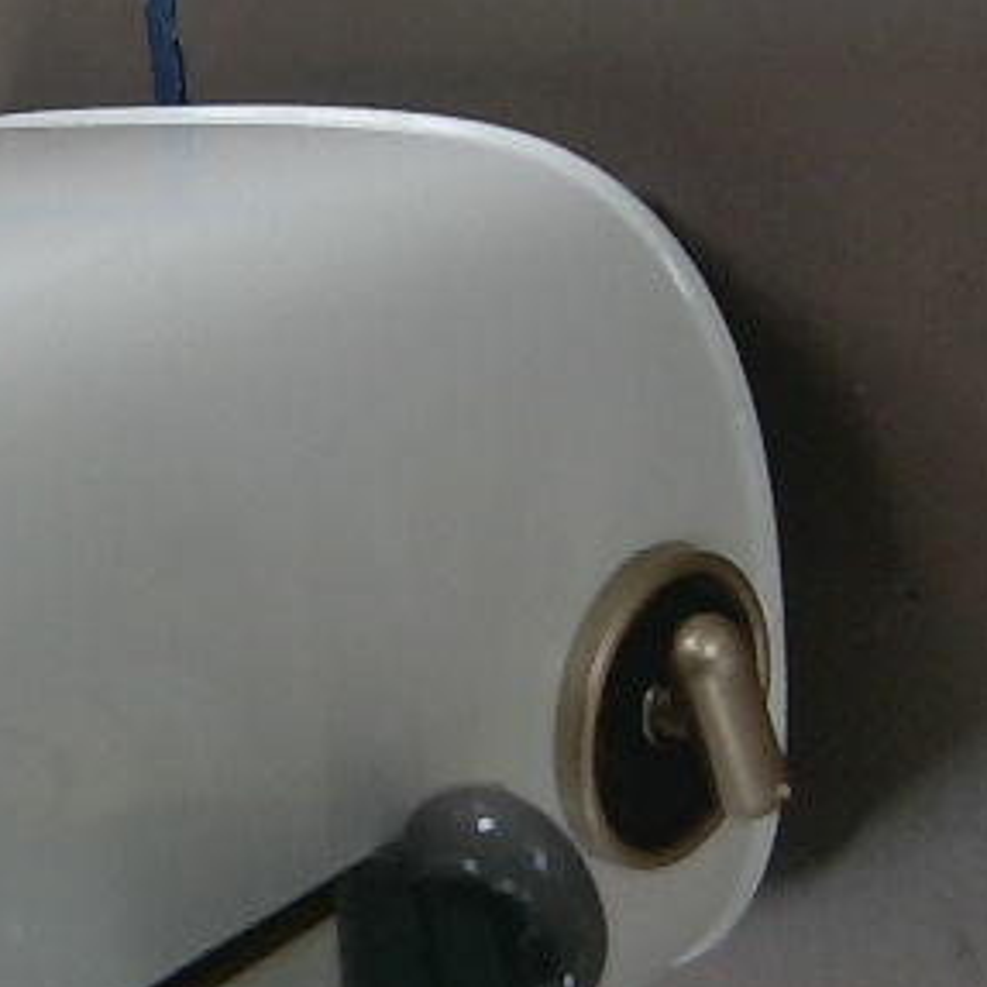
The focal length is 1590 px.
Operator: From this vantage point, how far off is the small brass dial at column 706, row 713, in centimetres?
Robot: around 18.9 cm
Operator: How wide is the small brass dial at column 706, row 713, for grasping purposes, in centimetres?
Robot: around 2.6 cm
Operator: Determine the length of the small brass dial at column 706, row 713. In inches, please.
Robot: around 1.5 in
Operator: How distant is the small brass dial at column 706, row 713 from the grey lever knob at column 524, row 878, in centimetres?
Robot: around 3.8 cm
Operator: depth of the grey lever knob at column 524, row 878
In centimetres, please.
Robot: around 16.2 cm
